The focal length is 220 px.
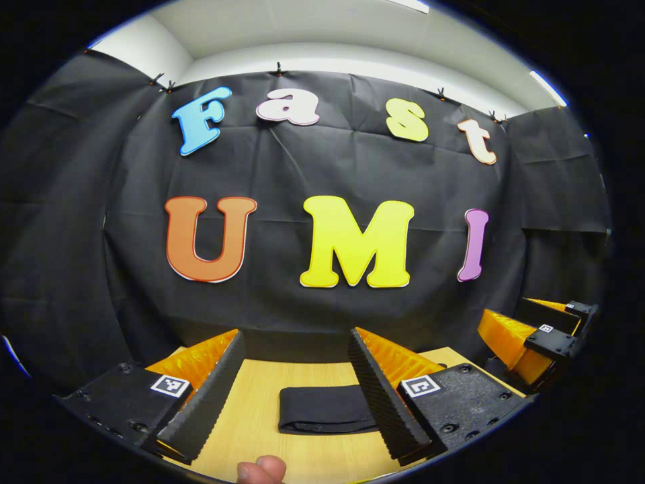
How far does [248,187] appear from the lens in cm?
56.9

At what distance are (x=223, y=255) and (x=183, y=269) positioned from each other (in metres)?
0.145

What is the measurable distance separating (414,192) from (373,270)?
312 mm

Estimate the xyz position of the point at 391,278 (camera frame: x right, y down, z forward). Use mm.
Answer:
(208, 123, 613)

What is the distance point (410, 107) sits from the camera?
0.639 m

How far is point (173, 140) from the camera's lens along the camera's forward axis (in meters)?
0.534

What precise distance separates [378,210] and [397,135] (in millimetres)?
324

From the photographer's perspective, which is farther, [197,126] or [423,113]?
[423,113]

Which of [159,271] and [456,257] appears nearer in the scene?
[159,271]

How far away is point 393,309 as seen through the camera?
0.621 metres

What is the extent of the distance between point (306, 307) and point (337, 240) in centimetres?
23.3

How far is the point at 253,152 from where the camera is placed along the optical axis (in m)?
0.570

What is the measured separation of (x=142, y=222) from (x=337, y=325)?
728 millimetres

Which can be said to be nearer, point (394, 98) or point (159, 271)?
point (159, 271)

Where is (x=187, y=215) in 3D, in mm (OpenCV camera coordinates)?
(-401, -93, 546)

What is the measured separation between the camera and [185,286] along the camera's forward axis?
0.538 meters

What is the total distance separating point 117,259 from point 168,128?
0.569 meters

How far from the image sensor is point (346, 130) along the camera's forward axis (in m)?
0.605

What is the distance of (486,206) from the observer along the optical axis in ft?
2.075

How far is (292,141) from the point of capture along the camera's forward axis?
58.2 cm

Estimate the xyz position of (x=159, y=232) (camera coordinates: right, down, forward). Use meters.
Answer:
(-0.506, -0.038, 0.532)
